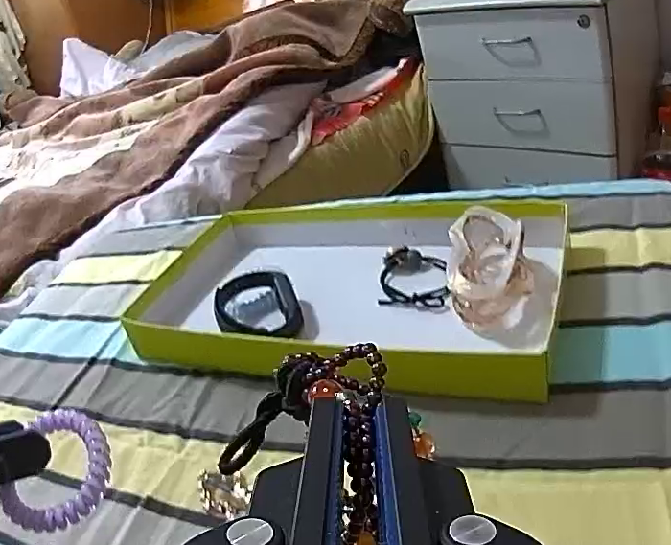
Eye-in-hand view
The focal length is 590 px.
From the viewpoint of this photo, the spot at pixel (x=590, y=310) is 32 cm away.
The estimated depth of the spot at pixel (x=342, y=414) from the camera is 11 cm.
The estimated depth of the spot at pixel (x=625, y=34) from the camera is 94 cm.
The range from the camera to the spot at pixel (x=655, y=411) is 25 cm.
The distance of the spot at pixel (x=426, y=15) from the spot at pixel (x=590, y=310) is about 90 cm.
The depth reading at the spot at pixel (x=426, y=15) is 106 cm.
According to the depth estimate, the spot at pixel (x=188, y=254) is 45 cm from the camera.
